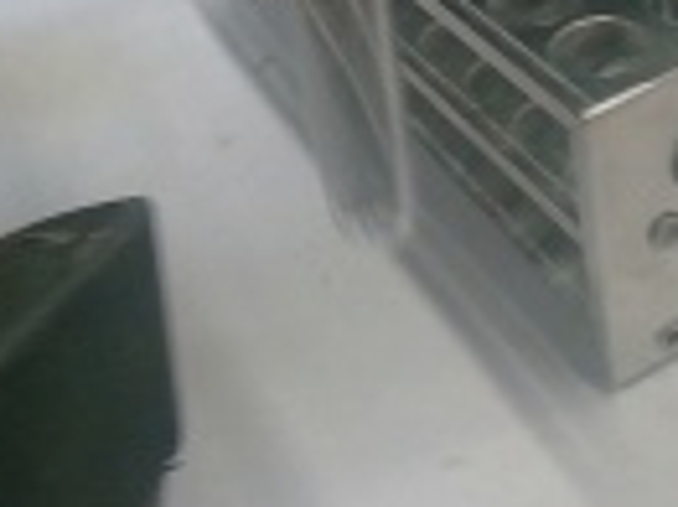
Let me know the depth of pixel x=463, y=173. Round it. It's about 0.28 metres away.
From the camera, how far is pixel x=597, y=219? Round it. Roughly 0.21 metres from the viewpoint.
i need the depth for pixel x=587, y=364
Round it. It's about 0.25 metres away.
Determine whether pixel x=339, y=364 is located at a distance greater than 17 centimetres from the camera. yes
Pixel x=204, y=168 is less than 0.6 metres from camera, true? yes
